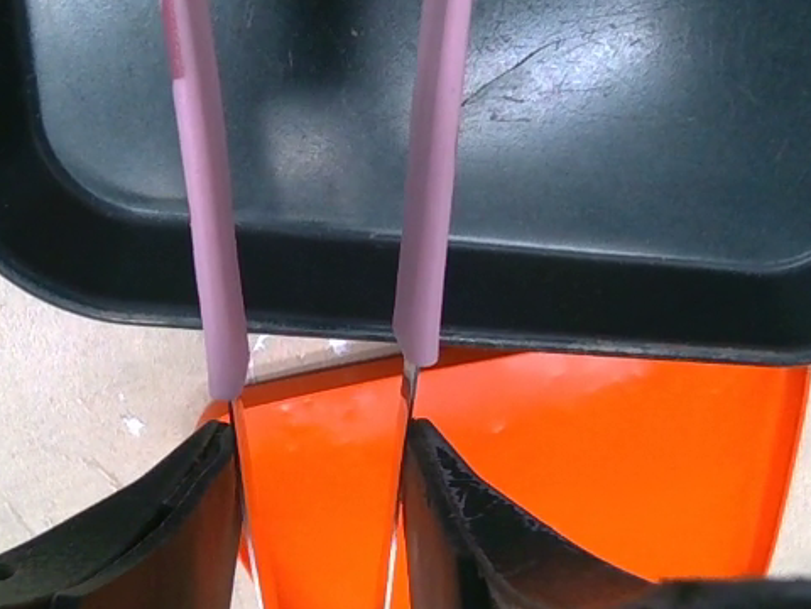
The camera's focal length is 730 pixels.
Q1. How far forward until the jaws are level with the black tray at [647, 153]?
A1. 0.066 m

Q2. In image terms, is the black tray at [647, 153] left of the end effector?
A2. No

